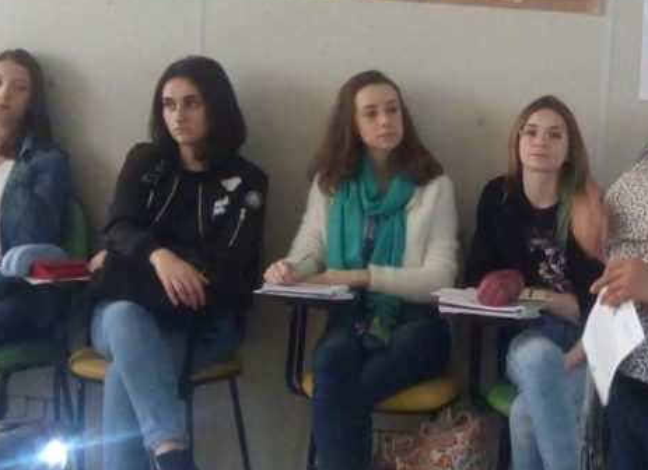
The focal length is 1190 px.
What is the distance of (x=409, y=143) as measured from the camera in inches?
137

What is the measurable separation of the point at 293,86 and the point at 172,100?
0.39m

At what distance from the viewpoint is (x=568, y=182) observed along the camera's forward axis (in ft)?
11.1

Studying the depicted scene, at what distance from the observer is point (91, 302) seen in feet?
11.5

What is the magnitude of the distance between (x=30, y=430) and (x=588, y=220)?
1.11 metres

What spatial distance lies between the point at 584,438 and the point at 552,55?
5.26 ft

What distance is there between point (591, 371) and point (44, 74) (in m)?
2.23

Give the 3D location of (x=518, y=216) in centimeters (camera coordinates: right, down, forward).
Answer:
(54, -5, 333)

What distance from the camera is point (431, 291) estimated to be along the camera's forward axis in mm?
3276

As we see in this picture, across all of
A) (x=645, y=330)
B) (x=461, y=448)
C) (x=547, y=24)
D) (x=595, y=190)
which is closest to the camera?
(x=645, y=330)

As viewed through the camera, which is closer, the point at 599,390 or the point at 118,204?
the point at 599,390

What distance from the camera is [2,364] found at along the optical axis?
336cm

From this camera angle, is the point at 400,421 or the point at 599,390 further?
the point at 400,421

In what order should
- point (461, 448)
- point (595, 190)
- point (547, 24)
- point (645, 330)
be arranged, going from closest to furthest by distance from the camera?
point (645, 330)
point (595, 190)
point (461, 448)
point (547, 24)

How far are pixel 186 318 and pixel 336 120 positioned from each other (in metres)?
0.73

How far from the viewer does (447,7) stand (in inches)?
141

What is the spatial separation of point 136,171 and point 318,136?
0.57 metres

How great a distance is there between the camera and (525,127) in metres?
3.37

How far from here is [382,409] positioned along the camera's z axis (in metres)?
3.22

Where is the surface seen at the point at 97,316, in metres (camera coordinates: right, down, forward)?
(-0.65, 0.23, 3.37)

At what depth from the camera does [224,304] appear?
3.38 meters

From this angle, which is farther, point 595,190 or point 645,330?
point 595,190

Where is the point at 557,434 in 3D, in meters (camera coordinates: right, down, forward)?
(0.58, 0.49, 2.96)
